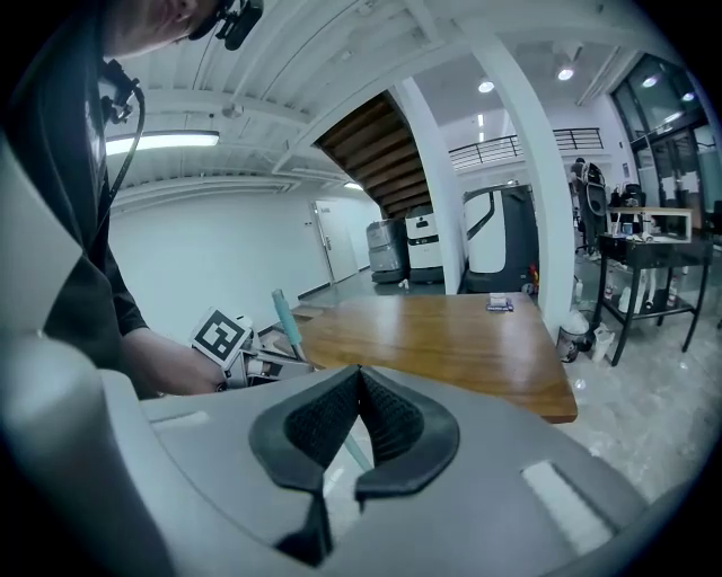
| the surface at (x=271, y=231) z distance from camera | 2.9m |
| less depth (the surface at (x=504, y=243) vs the surface at (x=282, y=141)) | the surface at (x=504, y=243) |
| camera-nearest of the surface at (x=377, y=141) and the surface at (x=499, y=366) | the surface at (x=499, y=366) |
